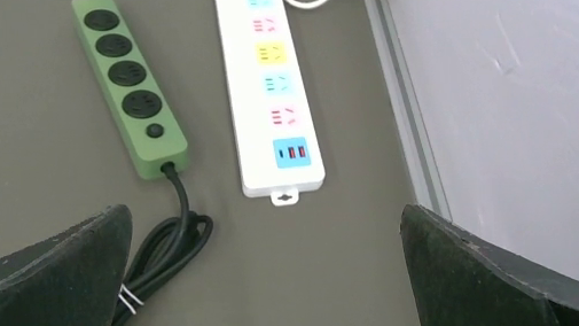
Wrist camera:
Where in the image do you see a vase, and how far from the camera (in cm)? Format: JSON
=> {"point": null, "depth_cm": null}
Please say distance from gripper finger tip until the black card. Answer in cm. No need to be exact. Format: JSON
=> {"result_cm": null}
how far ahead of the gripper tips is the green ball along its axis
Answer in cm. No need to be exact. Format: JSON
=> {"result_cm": null}
